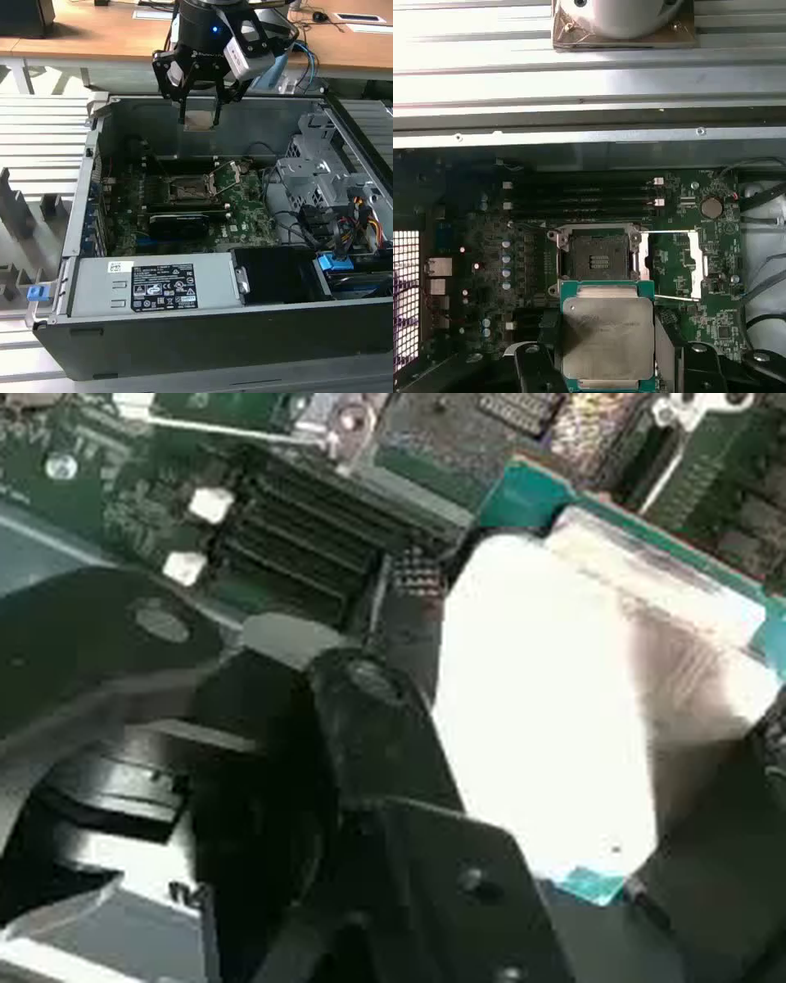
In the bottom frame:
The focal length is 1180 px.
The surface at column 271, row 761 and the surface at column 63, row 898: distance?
Approximately 2.2 centimeters.
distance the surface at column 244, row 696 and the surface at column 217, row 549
Approximately 21.9 centimeters.
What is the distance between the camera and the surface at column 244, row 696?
Approximately 11.1 centimeters.
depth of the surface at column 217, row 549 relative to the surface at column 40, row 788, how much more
Approximately 22.2 centimeters.
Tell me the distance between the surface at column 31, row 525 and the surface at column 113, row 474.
Approximately 2.7 centimeters.
